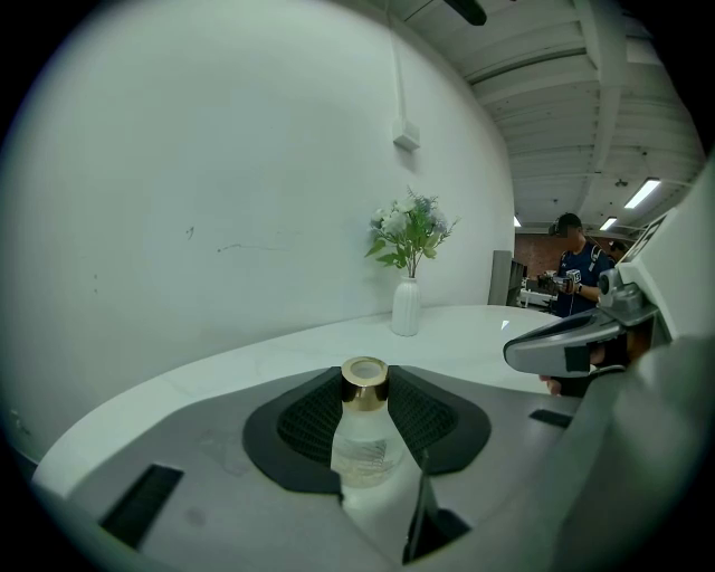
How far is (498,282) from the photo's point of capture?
0.991 m

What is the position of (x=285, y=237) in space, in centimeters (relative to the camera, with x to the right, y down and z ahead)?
(-14.9, -9.7, 31.6)

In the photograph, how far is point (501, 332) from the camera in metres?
0.347

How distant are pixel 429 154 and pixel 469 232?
1.420ft

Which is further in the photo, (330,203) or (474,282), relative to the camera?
(474,282)

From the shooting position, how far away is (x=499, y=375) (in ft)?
0.648

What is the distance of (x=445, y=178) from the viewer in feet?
1.904

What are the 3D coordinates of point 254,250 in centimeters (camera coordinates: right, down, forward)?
(-20.1, -6.6, 28.8)

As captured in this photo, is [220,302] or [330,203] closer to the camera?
[220,302]

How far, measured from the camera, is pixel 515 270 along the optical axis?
110.1cm

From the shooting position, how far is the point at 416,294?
13.42 inches

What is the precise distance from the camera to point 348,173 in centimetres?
36.4

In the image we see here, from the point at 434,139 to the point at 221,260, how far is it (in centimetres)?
81.9

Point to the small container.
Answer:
(363, 435)

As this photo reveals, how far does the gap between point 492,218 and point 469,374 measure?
3.924ft

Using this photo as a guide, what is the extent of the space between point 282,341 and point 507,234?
1893 millimetres

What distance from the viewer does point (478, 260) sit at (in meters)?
0.845

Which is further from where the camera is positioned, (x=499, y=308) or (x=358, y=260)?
(x=499, y=308)
